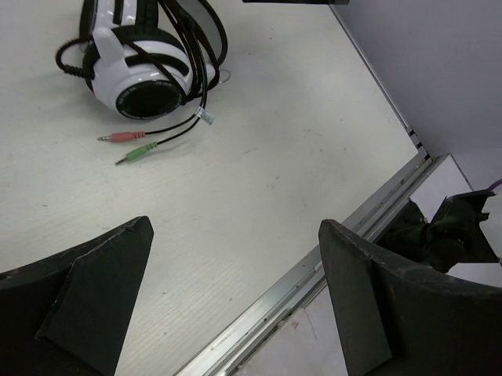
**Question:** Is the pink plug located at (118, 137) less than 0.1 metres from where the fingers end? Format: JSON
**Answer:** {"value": false}

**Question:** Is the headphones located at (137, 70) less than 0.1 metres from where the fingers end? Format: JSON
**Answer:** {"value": false}

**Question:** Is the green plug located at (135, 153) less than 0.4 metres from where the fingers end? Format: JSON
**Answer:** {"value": true}

